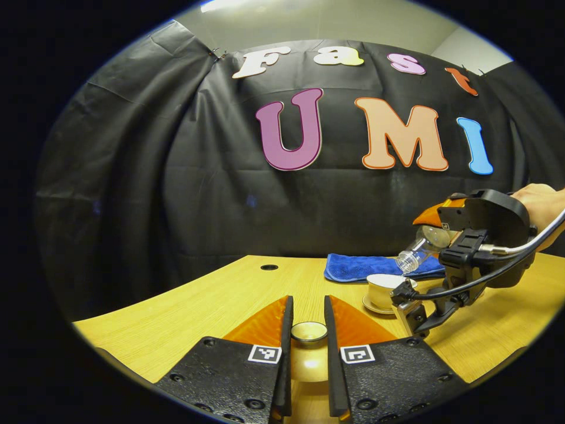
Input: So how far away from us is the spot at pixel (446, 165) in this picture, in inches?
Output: I'd estimate 18.1in.
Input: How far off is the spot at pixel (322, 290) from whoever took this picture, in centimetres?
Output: Looks like 35.4cm.
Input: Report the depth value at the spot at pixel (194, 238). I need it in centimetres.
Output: Estimated at 62.5cm.
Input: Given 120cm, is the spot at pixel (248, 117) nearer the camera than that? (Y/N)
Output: Y
